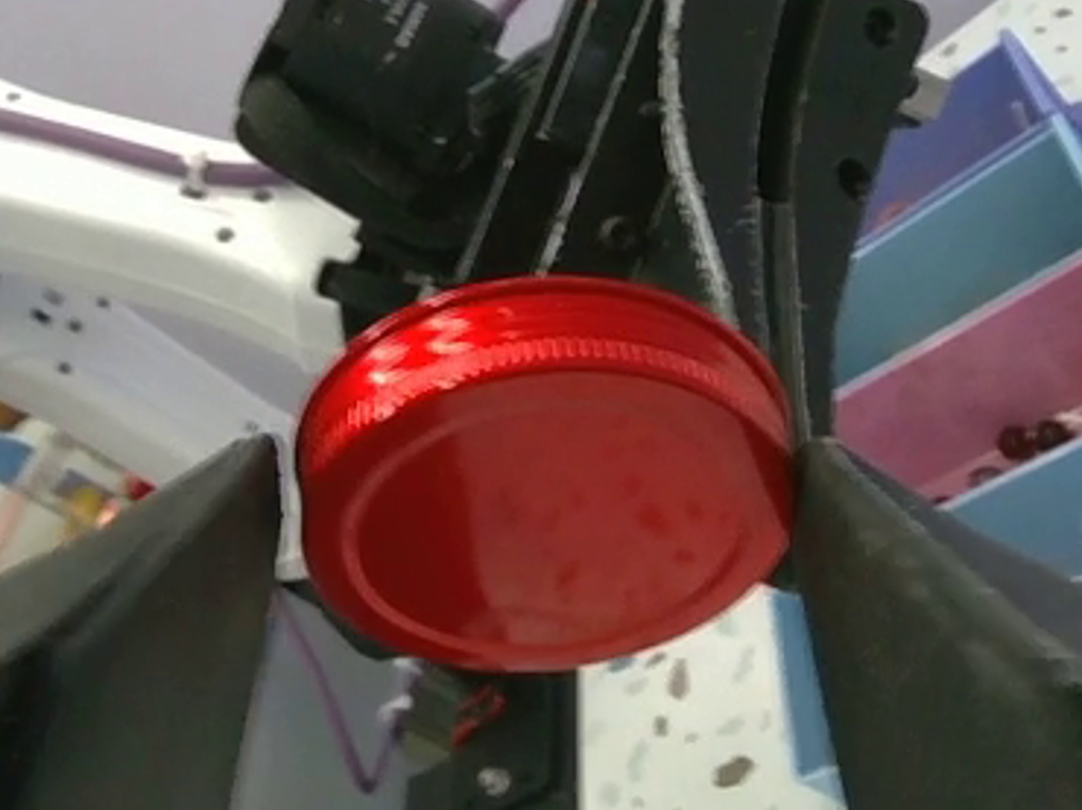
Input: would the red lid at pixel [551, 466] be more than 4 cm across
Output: yes
